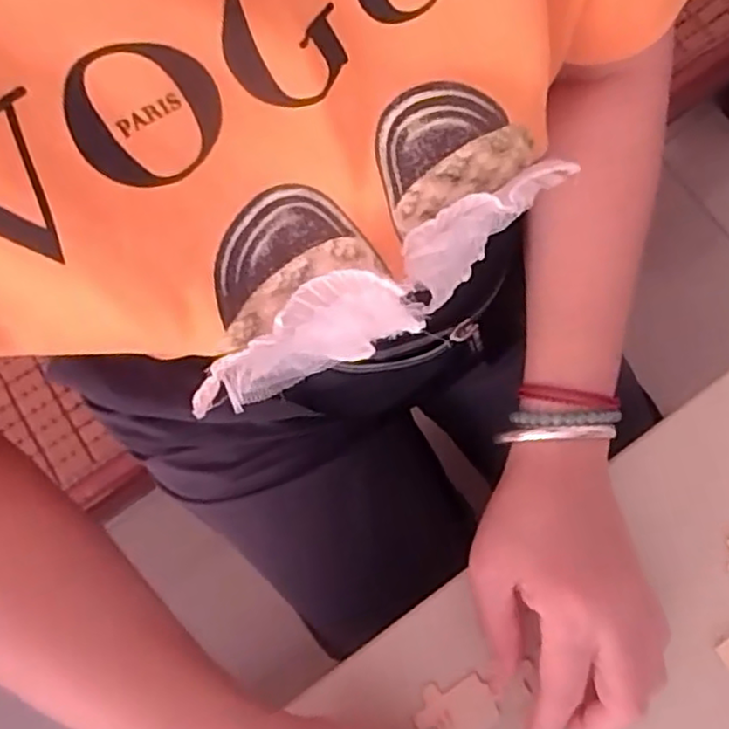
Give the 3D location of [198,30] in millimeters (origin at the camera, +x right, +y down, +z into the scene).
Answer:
(-41, -87, 181)

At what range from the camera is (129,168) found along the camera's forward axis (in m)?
0.202

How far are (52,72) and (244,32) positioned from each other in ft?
0.159

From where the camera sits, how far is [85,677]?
0.295 m

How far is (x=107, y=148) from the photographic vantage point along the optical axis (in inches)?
7.68

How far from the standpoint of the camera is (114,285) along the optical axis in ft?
0.724

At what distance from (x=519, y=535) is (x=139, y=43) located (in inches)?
9.51

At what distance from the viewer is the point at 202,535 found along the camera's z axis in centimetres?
69.1

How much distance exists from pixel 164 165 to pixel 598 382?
0.705 ft

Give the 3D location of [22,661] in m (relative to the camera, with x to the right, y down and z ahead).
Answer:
(-0.130, 0.115, 0.293)

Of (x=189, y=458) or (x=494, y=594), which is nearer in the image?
(x=494, y=594)

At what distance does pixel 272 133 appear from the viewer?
216 millimetres

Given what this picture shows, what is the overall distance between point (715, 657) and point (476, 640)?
0.120 m

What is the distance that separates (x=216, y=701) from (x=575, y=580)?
0.525 ft

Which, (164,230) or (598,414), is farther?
(598,414)

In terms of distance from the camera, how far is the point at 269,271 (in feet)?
0.815

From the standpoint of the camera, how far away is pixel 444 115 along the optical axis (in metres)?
0.238

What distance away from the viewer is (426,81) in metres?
0.233

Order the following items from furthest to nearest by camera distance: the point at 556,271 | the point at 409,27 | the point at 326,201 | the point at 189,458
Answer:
1. the point at 189,458
2. the point at 556,271
3. the point at 326,201
4. the point at 409,27

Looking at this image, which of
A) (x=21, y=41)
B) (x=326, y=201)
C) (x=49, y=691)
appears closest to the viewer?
(x=21, y=41)

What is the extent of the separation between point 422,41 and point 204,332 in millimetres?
125

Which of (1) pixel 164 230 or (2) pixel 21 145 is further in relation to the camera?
(1) pixel 164 230

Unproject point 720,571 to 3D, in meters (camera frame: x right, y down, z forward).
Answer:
(0.186, 0.107, 0.332)
